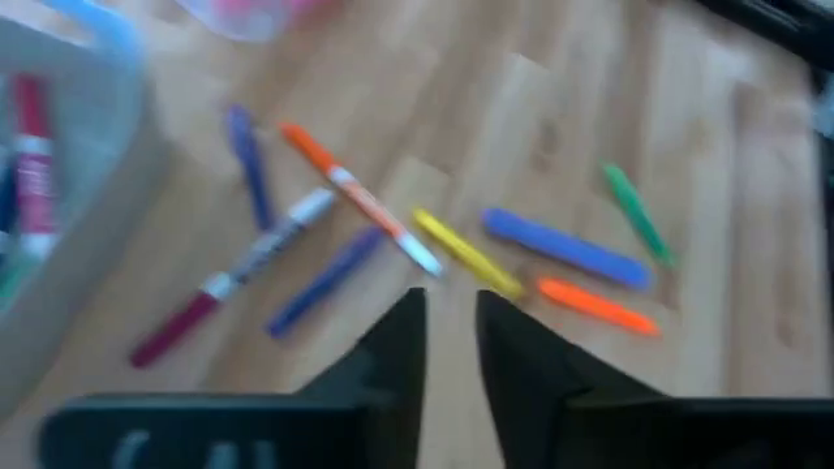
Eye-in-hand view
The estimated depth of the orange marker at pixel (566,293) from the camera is 275 millimeters.
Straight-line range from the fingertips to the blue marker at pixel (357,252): 151 millimeters.
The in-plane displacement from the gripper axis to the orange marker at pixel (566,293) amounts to 85 millimeters right and 72 millimeters down.
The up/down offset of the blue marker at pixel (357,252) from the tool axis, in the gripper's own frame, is 38 millimeters down.
